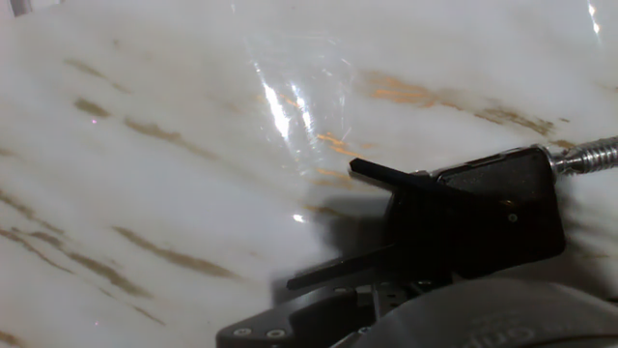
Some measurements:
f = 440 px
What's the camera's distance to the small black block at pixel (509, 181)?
Maybe 21.1 cm.
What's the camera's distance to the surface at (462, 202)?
Maybe 21.0 cm.
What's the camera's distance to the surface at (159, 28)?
Maybe 23.7 cm.
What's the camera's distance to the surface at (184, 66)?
Maybe 23.8 cm.
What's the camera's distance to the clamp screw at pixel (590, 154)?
Maybe 22.0 cm.
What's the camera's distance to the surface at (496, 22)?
Maybe 23.5 cm.
